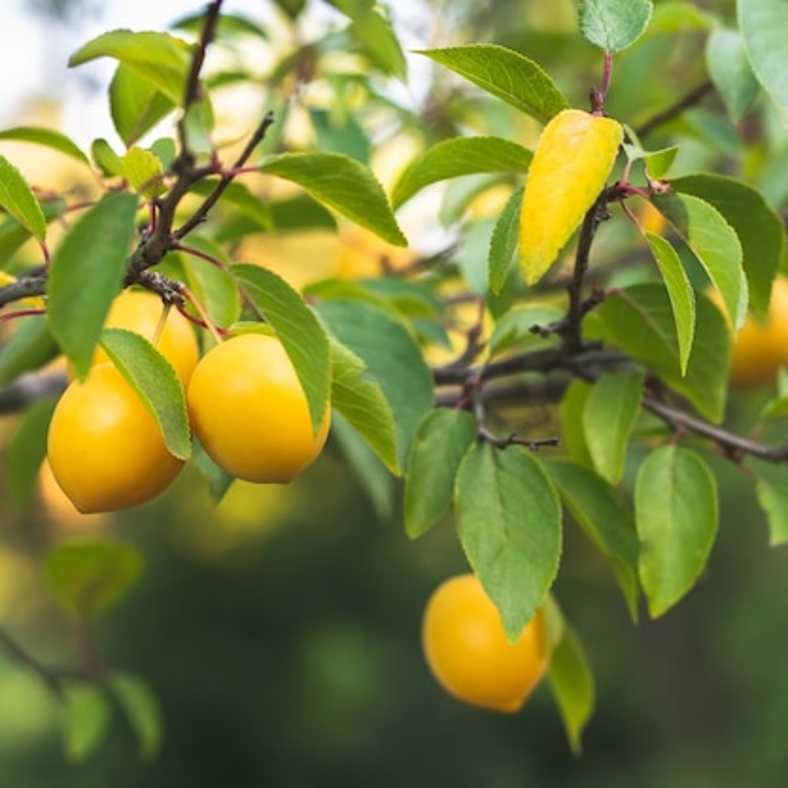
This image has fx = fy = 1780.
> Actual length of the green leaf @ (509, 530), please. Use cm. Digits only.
4.5
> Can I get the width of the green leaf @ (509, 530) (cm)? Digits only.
2.4
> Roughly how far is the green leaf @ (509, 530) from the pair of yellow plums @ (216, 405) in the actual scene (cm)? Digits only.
8.6
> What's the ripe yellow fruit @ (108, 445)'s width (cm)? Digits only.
2.9
